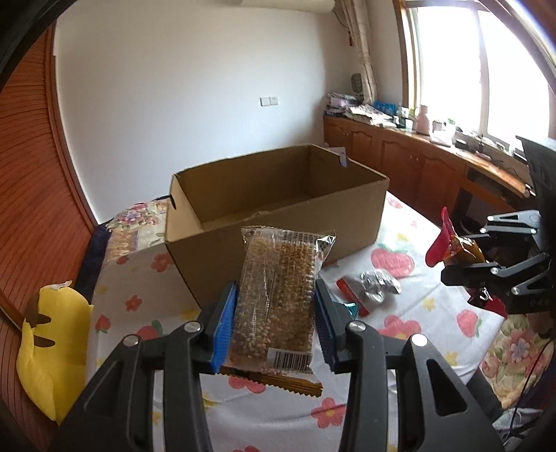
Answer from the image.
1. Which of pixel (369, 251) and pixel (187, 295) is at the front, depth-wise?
pixel (187, 295)
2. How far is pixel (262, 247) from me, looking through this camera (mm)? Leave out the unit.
123
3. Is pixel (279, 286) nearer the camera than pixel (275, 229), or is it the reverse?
pixel (279, 286)
